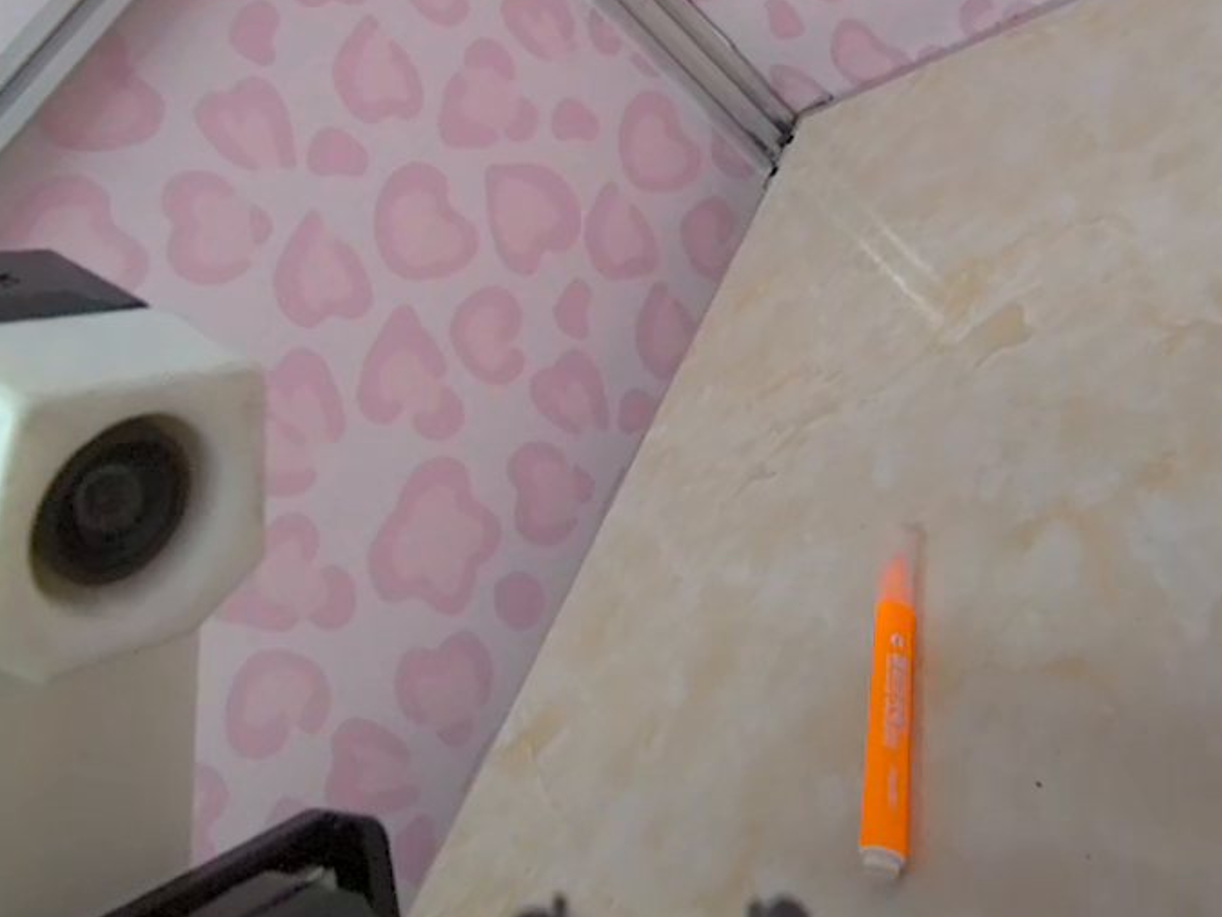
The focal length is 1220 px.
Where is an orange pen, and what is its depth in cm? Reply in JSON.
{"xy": [890, 741], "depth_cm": 43.2}
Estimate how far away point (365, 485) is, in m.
0.744
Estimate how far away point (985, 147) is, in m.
0.652
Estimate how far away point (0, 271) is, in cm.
15.0
